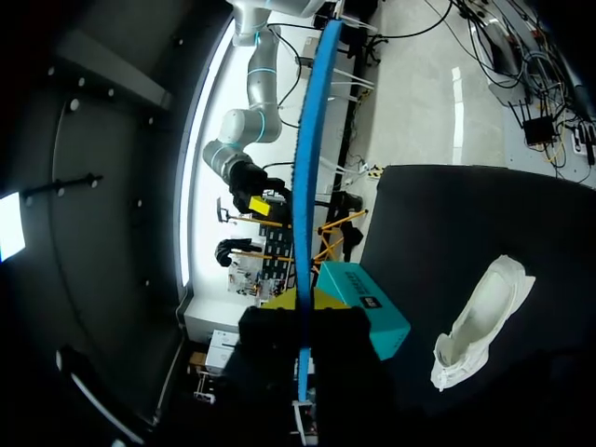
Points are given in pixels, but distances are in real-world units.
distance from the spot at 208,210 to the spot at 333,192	2.14 metres
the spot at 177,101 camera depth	2.19 metres
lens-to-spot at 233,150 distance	0.48 metres
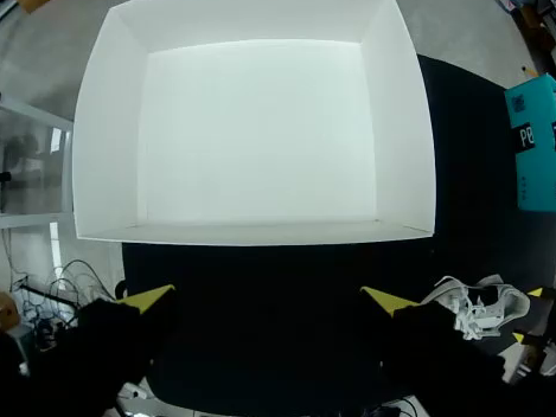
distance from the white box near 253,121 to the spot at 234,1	0.18 metres
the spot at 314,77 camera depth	0.34 metres
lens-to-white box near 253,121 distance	0.34 metres
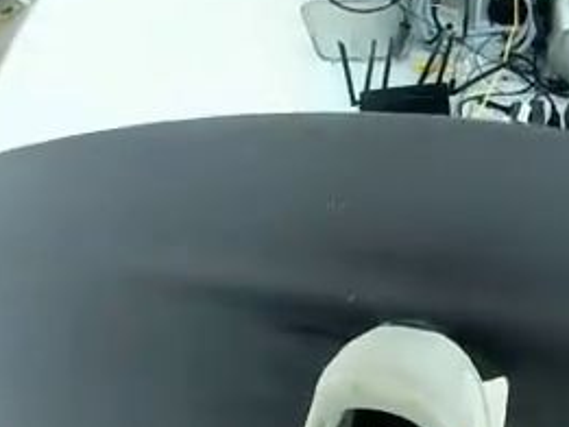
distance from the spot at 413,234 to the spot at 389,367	0.12 metres
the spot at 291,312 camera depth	0.26 metres
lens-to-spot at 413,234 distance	0.25 metres
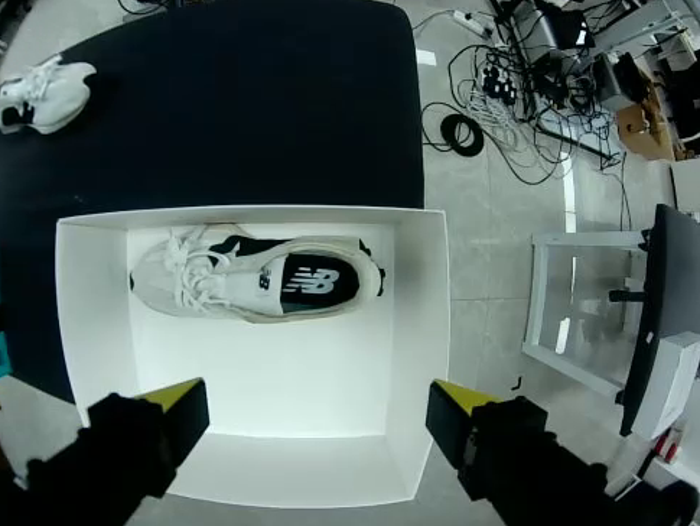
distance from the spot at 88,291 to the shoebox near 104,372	0.10 metres
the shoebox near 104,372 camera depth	0.26 metres
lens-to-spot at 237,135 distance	0.35 metres
